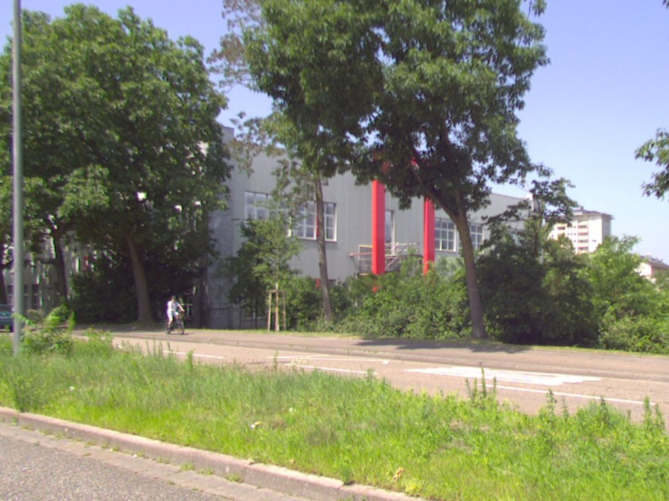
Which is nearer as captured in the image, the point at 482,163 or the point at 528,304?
the point at 482,163

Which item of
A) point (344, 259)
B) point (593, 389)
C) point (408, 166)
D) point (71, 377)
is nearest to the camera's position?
point (71, 377)

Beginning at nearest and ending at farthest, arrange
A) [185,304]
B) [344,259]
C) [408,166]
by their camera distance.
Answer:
[408,166]
[185,304]
[344,259]

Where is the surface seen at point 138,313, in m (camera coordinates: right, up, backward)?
(-11.42, -3.69, -42.31)

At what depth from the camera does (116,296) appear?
46020 millimetres

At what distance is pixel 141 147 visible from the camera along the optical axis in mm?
40040

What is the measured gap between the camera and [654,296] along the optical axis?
28.2 meters

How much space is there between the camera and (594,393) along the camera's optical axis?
35.3 feet

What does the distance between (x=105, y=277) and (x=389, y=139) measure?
29049 millimetres

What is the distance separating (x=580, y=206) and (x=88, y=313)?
1249 inches

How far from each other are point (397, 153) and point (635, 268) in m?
14.7

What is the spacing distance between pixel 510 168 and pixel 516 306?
17.8 feet

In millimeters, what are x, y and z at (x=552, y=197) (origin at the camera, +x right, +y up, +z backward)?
(7825, 1871, -23540)

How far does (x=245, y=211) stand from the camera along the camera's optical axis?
1975 inches

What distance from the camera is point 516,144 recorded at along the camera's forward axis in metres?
18.5

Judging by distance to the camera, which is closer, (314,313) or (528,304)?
(528,304)

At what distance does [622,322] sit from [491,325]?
761cm

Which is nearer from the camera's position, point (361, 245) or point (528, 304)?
point (528, 304)

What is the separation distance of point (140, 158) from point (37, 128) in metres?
6.96

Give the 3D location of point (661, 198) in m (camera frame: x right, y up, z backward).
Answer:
(8.78, 1.40, -17.32)

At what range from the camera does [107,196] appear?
35394 millimetres

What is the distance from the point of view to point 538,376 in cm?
1403

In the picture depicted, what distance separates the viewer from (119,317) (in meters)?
44.0
